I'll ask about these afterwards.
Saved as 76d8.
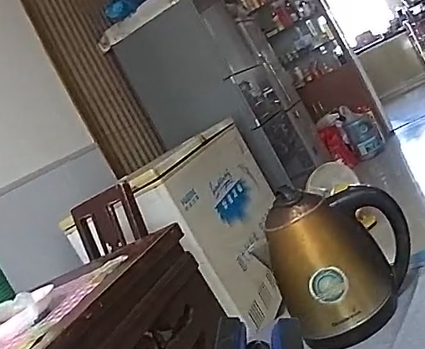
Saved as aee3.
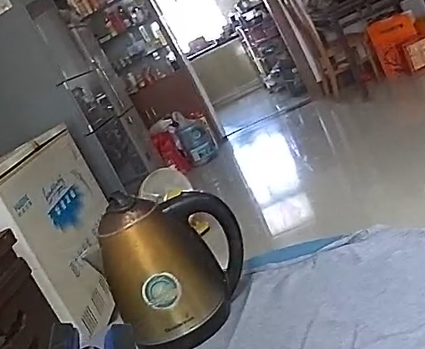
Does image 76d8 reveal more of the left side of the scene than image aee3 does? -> Yes.
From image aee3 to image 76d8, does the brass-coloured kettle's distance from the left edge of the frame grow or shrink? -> Grow.
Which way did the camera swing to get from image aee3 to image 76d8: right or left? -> Left.
